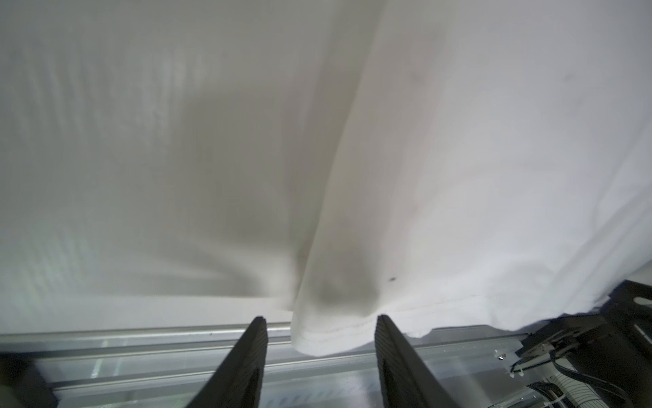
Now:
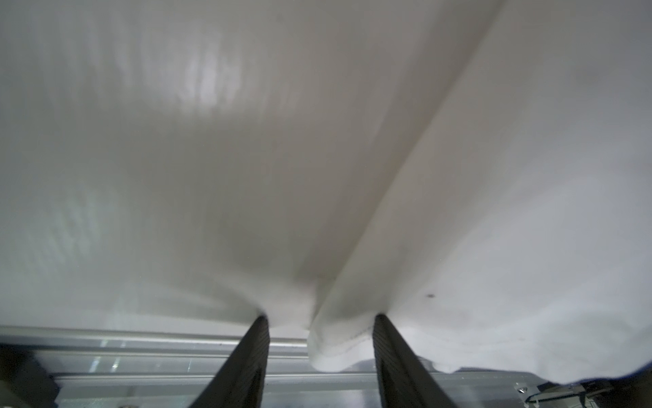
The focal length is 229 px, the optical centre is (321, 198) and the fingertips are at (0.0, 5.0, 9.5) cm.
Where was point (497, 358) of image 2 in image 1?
[457, 315]
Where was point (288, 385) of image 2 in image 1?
[281, 374]
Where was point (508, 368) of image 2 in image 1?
[468, 323]
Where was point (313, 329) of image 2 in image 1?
[296, 312]
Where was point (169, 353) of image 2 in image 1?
[165, 348]
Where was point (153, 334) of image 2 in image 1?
[148, 326]
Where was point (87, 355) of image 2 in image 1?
[87, 359]
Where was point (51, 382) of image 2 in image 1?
[50, 394]
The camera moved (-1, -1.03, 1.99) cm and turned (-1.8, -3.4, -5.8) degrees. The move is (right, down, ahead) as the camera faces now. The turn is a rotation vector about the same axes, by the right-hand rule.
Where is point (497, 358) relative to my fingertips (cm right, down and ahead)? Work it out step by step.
Match in image 1: (457, 315)
Lens distortion: small
With the camera's turn undone = (457, 315) rotated by (1.8, 3.4, 5.8) degrees = (461, 324)
Disparity in x = 461 − 497 = -36 px
Pixels from centre = 461 − 321 = 140 px
Depth = (focal length × move right − pixels from centre × move ahead) / disparity = (229 × (-1) − 140 × 1.99) / (-36) = (-229 − 278.6) / (-36) = -507.6 / (-36) = 14.1 cm
Right of the camera ≈ 10.9 cm
Down from the camera ≈ 9.2 cm
From the fingertips = (right, down, depth) − fingertips = (10.9, 9.2, 14.1) − (0.0, 5.0, 9.5) = (10.9, 4.2, 4.6) cm
Between the fingers? no
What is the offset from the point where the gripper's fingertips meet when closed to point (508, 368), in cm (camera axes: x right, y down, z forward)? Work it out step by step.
Match in image 1: (468, 323)
Lens distortion: small
With the camera's turn undone = (468, 323) rotated by (1.8, 3.4, 5.8) degrees = (471, 334)
Disparity in x = 471 − 508 = -37 px
Pixels from centre = 471 − 321 = 150 px
Depth = (focal length × move right − pixels from centre × move ahead) / disparity = (229 × (-1) − 150 × 1.99) / (-37) = (-229 − 298.5) / (-37) = -527.5 / (-37) = 14.3 cm
Right of the camera ≈ 11.7 cm
Down from the camera ≈ 10.0 cm
From the fingertips = (right, down, depth) − fingertips = (11.7, 10.0, 14.3) − (0.0, 5.0, 9.5) = (11.7, 5.0, 4.8) cm
Between the fingers? no
